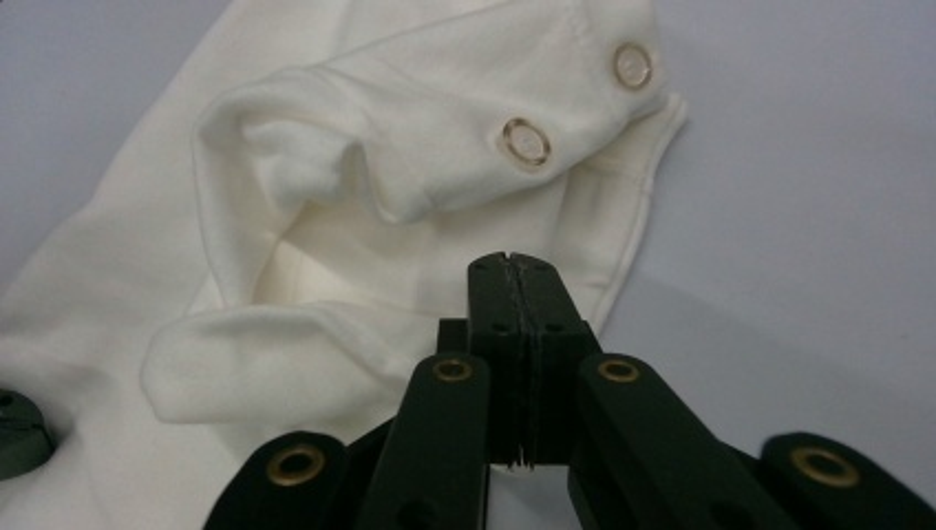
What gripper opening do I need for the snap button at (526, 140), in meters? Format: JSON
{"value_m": 0.013}

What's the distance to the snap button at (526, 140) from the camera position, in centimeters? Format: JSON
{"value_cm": 11.6}

